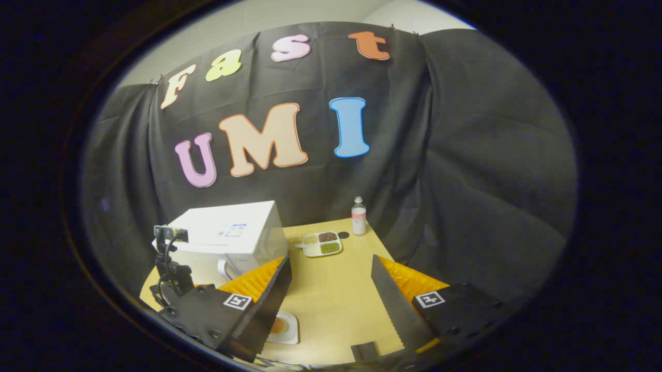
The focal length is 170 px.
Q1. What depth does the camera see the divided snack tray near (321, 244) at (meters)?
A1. In camera coordinates, the divided snack tray near (321, 244) has a depth of 0.648 metres.

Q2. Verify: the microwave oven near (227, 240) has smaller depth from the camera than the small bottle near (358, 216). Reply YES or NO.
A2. YES

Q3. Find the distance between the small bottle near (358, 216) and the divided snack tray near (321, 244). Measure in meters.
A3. The Euclidean distance from the small bottle near (358, 216) to the divided snack tray near (321, 244) measures 0.200 metres.

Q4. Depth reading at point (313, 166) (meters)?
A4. The camera sees point (313, 166) at a depth of 0.694 metres.

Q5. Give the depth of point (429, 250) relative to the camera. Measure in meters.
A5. In camera coordinates, point (429, 250) has a depth of 0.785 metres.

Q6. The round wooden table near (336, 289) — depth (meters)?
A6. The depth at the round wooden table near (336, 289) is 0.429 metres.

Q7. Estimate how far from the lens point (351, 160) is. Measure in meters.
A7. Point (351, 160) appears at a camera distance of 0.708 metres.

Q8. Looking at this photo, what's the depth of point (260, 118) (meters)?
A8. Judging by eye, point (260, 118) is 0.574 metres from the camera.

